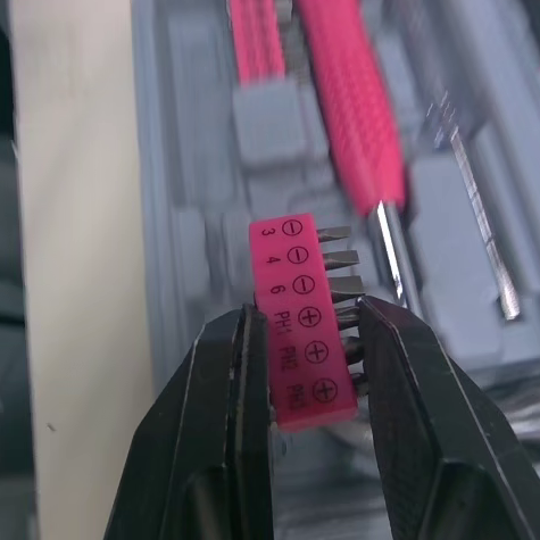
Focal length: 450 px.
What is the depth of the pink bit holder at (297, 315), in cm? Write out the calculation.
Real size ≈ 4.7 cm
Opposite edges: (279, 218), (319, 425)
Size in the image = sqrt((319 - 279)^2 + (425 - 218)^2) = 211 px
Depth = focal length * real size / size in the image = 450 * 4.7 / 211 = 10.0 cm
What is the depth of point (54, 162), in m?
0.17
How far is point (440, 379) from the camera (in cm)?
6.6
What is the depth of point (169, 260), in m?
0.14
